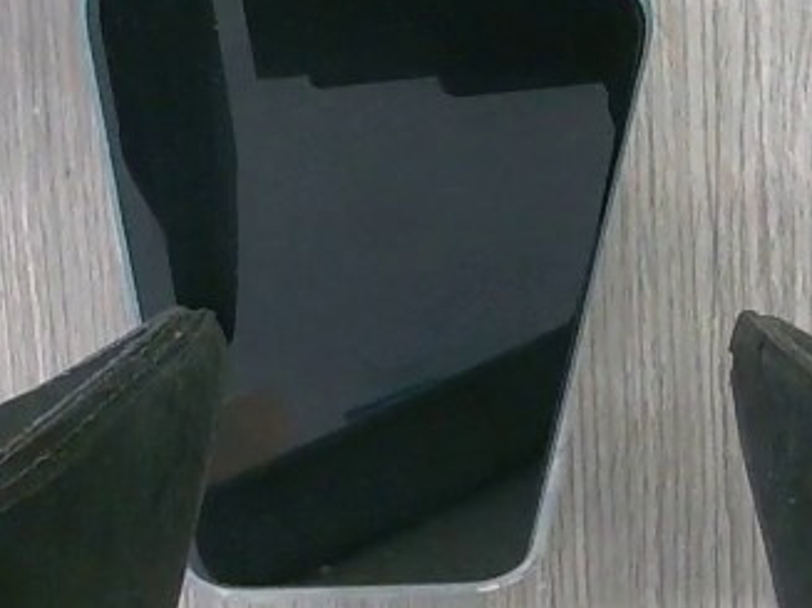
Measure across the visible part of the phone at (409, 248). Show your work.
Physical span: about 6.5 cm
Edges: (125, 248), (597, 248)
Span in the image = 597 - 125 = 472 px
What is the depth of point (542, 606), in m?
0.216
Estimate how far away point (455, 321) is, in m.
0.144
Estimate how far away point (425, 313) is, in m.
0.142
